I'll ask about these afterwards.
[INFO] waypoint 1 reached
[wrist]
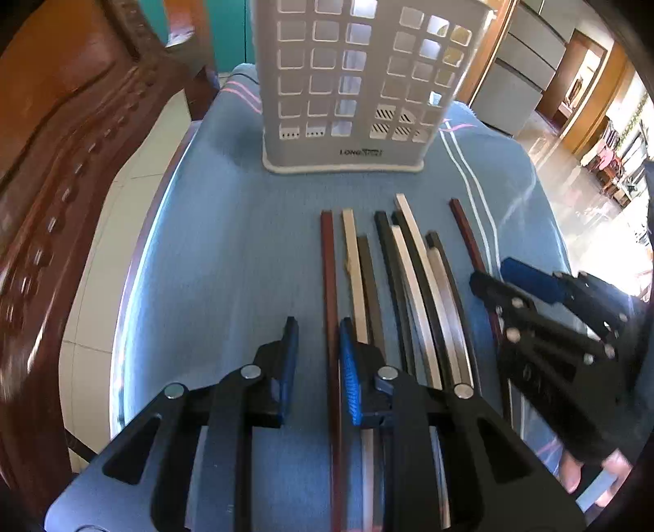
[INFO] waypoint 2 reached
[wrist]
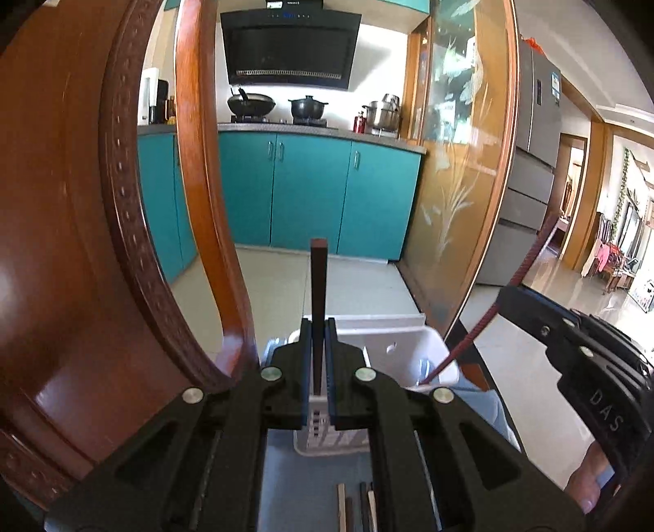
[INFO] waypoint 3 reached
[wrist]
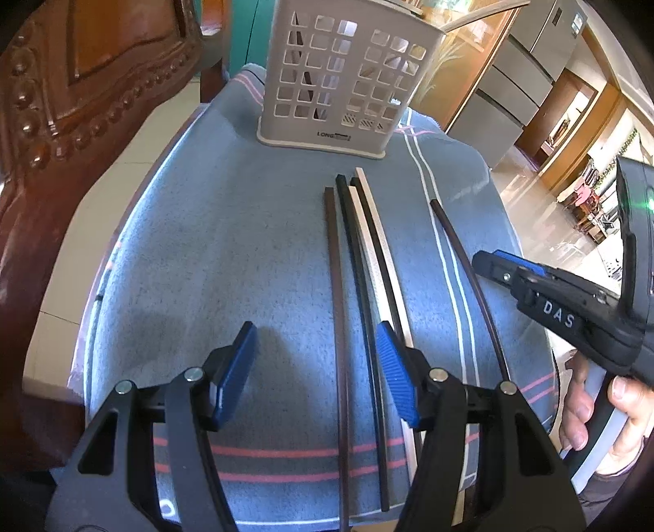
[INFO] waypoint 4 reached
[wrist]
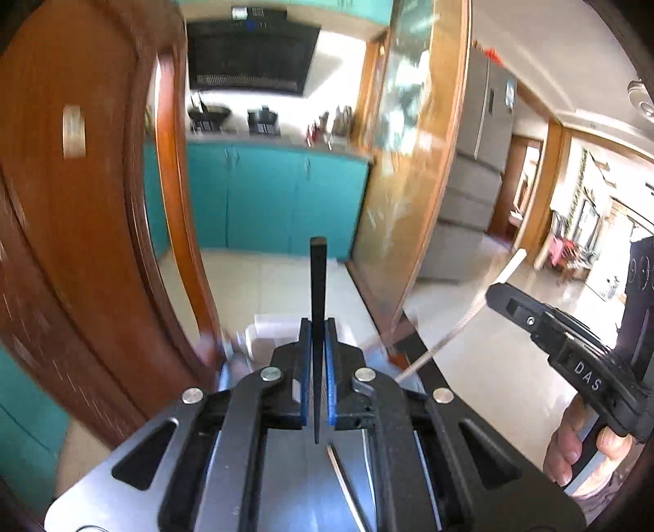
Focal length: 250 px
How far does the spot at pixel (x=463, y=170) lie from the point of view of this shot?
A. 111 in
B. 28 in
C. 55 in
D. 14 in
C
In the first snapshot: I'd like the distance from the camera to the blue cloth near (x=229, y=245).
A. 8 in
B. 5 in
B
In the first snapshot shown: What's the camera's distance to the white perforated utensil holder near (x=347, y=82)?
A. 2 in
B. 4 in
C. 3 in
B
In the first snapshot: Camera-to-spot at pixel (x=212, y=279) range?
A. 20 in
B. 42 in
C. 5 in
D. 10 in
C
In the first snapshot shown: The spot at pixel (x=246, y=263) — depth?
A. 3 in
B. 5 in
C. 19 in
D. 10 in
B
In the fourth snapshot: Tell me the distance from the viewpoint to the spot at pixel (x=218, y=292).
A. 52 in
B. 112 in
A
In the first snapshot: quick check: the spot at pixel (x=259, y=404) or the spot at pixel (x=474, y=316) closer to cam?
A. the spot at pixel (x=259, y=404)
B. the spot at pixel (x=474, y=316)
A
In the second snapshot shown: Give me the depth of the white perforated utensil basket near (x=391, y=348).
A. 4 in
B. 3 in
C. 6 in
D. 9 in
D
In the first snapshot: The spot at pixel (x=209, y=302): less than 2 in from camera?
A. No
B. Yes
A
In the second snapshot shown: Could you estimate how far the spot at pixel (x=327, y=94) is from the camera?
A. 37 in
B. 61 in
B
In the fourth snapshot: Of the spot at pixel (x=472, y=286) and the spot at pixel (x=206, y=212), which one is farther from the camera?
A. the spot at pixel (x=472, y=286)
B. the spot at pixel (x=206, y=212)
A
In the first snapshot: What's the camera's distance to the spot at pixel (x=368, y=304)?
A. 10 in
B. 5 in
B
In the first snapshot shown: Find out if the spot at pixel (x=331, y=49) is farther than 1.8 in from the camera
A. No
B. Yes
B
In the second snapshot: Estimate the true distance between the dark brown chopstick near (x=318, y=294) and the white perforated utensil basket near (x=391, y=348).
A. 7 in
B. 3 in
A
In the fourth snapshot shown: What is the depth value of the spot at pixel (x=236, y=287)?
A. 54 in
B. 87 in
A
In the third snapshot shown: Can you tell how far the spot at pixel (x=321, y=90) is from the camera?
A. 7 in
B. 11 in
A
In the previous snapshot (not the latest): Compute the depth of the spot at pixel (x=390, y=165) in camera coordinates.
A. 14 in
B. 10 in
B
